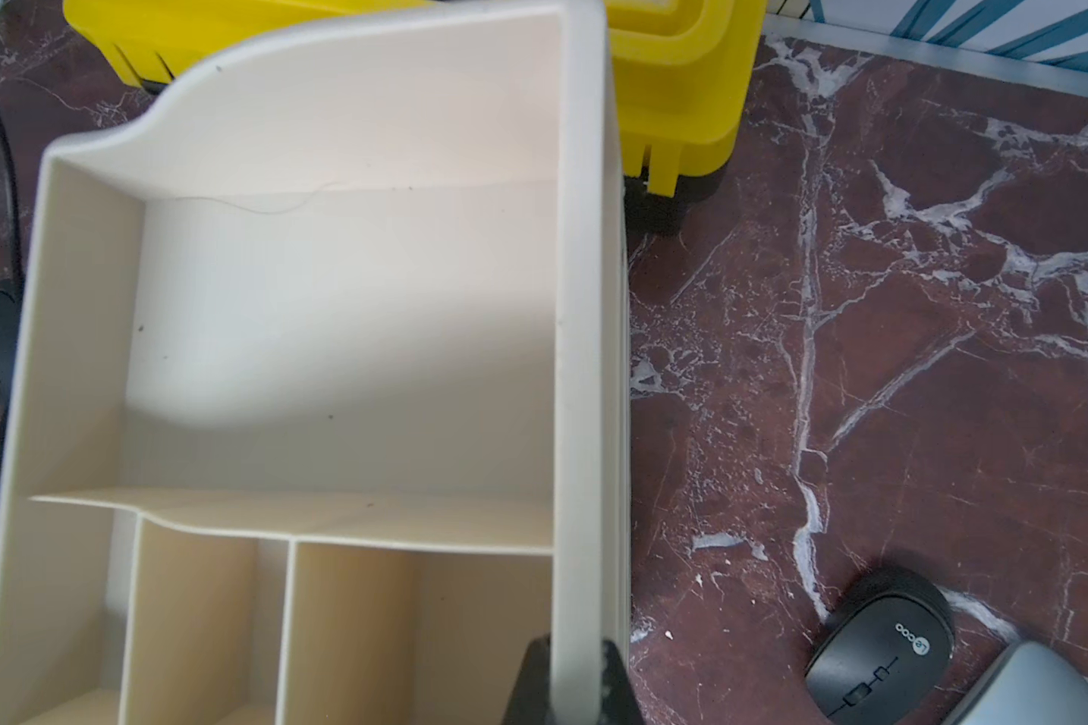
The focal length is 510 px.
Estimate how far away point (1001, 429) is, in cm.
33.4
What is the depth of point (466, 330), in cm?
15.1
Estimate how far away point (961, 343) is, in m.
0.343
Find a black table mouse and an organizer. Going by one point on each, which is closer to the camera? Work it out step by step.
Black table mouse: pixel (886, 648), depth ≈ 30.5 cm
Organizer: pixel (289, 211), depth ≈ 16.1 cm
Comparison: 16.1 < 30.5
Closer to the camera: organizer
